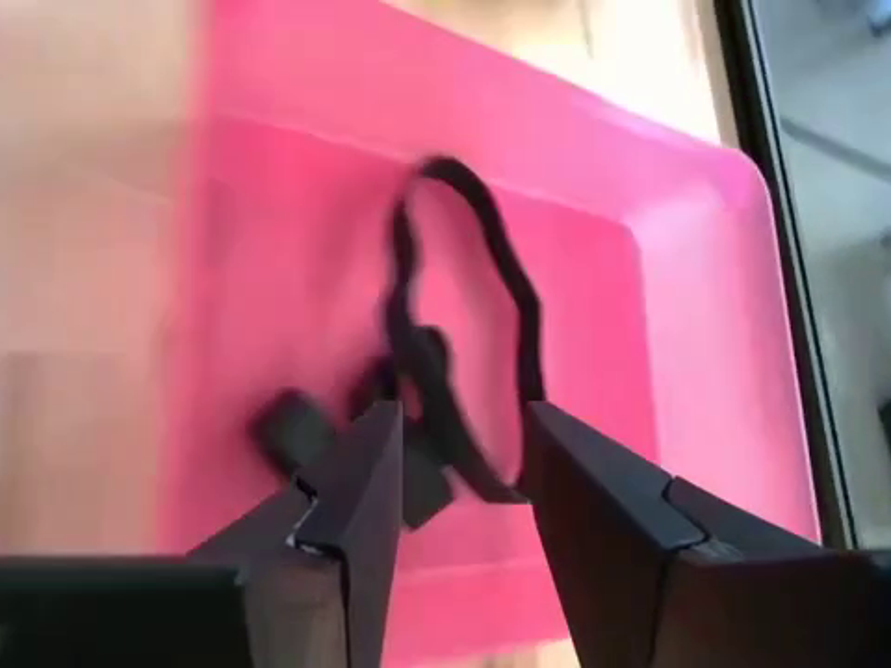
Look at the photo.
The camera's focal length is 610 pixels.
For the tool tip to get to the bright pink translucent bin seen at (346, 91), move it 1.5 in to the left, 2.3 in up and 5.3 in forward.
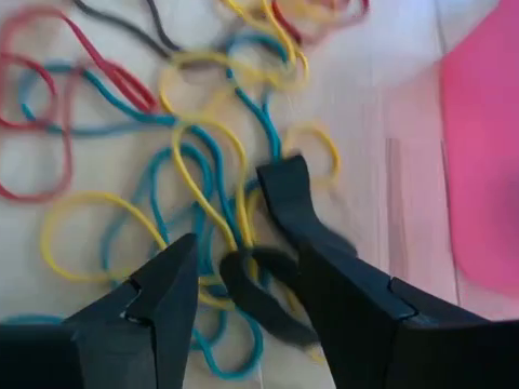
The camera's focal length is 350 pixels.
For the tool tip to get to the bright pink translucent bin seen at (505, 86), move it 5.5 in to the right, 1.7 in up and 3.9 in forward.
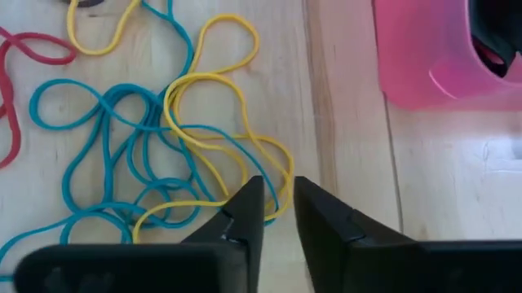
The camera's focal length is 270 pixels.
For the tool tip to get to the bright pink translucent bin seen at (435, 76), move it 2.4 in to the right, 1.7 in up and 0.6 in forward.
